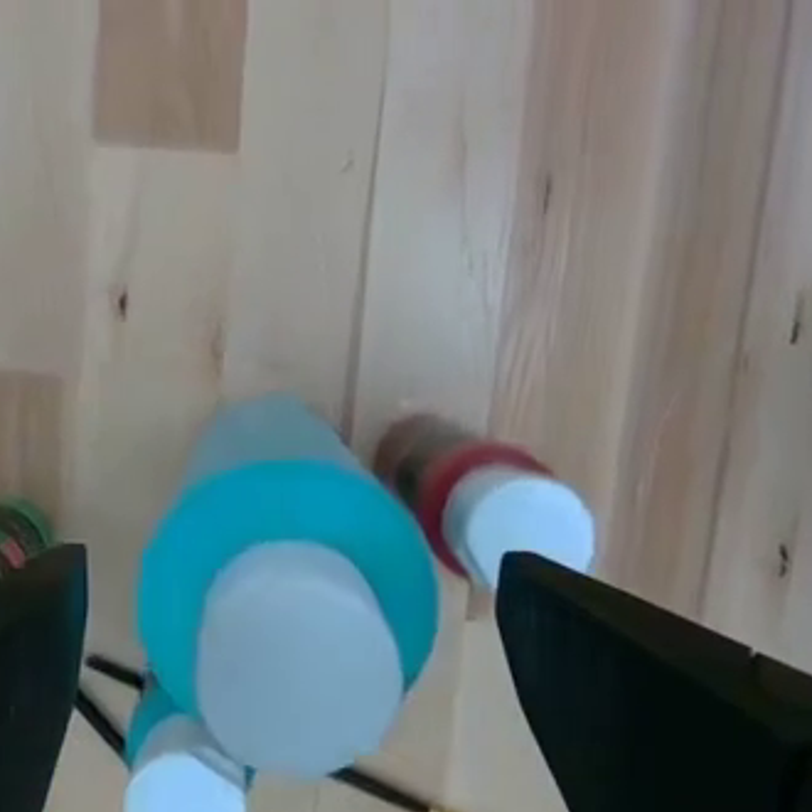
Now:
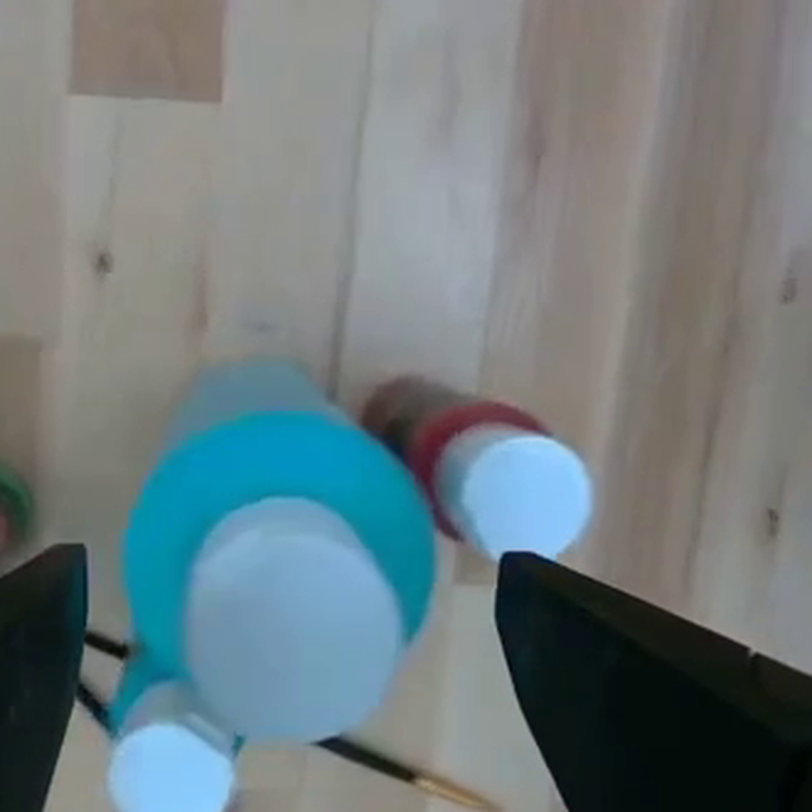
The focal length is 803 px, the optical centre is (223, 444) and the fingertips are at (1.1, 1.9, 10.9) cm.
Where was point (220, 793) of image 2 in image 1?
out of view
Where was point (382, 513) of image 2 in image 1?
[388, 556]
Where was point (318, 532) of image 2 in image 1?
[325, 574]
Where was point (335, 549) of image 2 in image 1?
[342, 592]
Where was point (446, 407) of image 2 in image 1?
[456, 447]
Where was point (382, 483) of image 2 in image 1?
[388, 527]
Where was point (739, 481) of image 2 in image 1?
[748, 521]
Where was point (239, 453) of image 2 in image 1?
[251, 497]
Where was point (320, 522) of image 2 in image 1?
[327, 564]
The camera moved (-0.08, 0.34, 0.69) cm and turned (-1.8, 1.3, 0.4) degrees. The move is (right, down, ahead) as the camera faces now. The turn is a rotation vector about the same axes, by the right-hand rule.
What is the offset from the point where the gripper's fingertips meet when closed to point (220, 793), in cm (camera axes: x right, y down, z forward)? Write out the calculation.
Same point in image 1: out of view, so can't triangulate
Depth ~ 17.1 cm
Right of the camera = (x - centre x) * depth / focal length = (220 - 223) * 17.1 / 803 = -0.1 cm
Down from the camera = (y - centre y) * depth / focal length = (793 - 444) * 17.1 / 803 = 7.4 cm
Offset = (right, down, depth) - fingertips = (-0.1, 7.4, 17.1) - (1.1, 1.9, 10.9) = (-1.2, 5.5, 6.2) cm
Would the fingertips close on that exact spot? no
